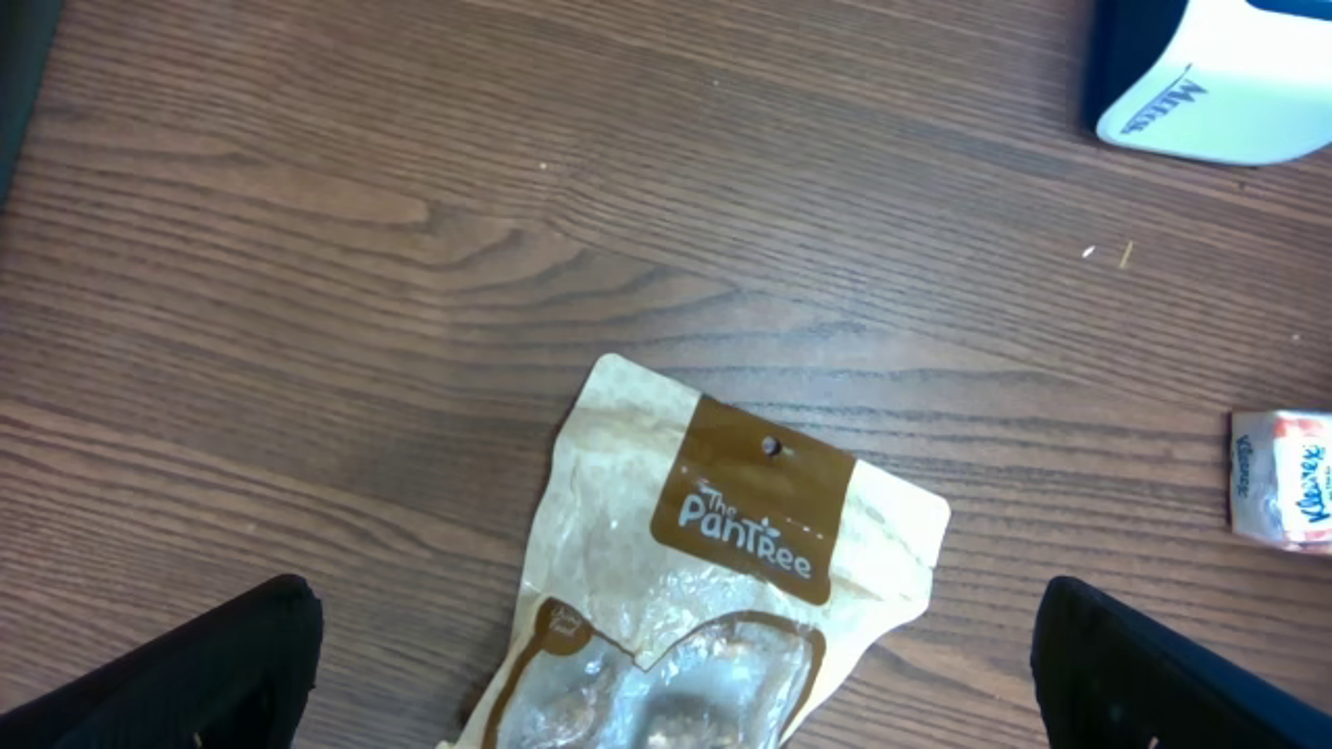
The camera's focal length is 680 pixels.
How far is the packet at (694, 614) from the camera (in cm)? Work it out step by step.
Physical span ≈ 13.8 cm
Opposite edges: (527, 551), (848, 673)
Apparent span = √((848 - 527)² + (673 - 551)²) = 343 px
Depth = focal length × physical span / apparent span = 680 × 13.8 / 343 = 27.4 cm
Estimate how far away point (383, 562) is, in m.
0.273
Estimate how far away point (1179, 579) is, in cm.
28.2
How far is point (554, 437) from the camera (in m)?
0.279
